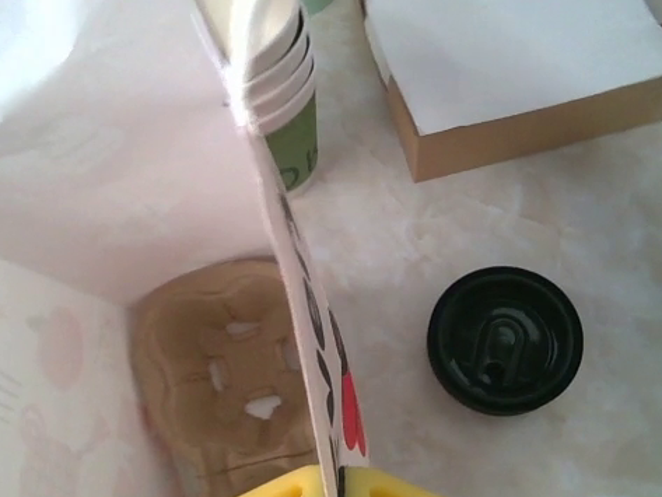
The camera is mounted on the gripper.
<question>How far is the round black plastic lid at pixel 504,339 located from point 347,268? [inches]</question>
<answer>Approximately 4.7 inches</answer>
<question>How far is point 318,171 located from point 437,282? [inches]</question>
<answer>Approximately 5.0 inches</answer>
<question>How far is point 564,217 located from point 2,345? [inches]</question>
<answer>Approximately 13.8 inches</answer>
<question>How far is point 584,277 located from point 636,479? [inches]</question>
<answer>Approximately 5.2 inches</answer>
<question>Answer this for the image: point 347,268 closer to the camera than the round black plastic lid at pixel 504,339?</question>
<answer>No</answer>
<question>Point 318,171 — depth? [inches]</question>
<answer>Approximately 17.1 inches</answer>
